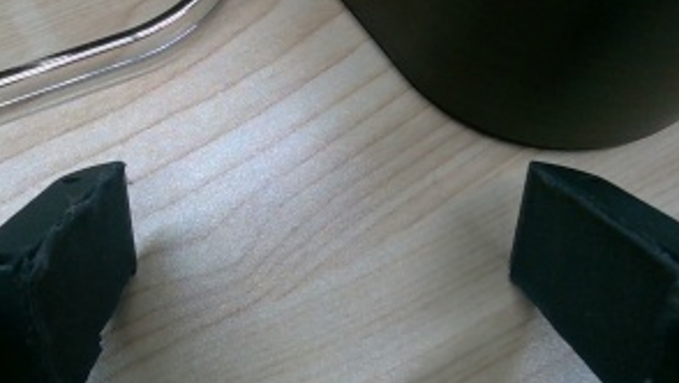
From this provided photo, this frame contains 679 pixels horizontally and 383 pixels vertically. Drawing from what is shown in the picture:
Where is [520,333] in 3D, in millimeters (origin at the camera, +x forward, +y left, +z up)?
(102, -35, -28)

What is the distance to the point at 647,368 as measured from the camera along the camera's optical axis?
6.8cm

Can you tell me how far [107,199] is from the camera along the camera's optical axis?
0.260ft

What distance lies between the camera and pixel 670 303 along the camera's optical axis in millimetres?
65

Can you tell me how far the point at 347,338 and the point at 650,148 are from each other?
0.085m

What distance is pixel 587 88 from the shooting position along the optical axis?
0.324 ft

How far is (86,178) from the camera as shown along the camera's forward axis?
3.16 inches

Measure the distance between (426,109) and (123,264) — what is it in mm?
77

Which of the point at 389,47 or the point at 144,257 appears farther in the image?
the point at 389,47

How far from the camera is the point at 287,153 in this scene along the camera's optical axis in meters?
0.114

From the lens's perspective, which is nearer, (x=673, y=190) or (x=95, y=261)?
(x=95, y=261)

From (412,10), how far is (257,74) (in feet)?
0.129

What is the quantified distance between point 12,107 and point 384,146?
0.088 m

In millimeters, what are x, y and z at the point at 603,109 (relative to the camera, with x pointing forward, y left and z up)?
(105, -52, 16)

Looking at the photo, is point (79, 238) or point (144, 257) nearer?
point (79, 238)

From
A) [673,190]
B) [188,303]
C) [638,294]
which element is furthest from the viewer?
[673,190]

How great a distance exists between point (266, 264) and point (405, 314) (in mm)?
30

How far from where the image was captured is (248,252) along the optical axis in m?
0.103

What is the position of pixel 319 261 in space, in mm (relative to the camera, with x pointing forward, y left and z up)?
(104, 4, -15)

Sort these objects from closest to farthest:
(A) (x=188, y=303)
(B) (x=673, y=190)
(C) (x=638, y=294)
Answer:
(C) (x=638, y=294), (A) (x=188, y=303), (B) (x=673, y=190)

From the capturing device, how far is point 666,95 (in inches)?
4.12

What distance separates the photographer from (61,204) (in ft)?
0.232

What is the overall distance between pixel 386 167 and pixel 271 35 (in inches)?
1.84
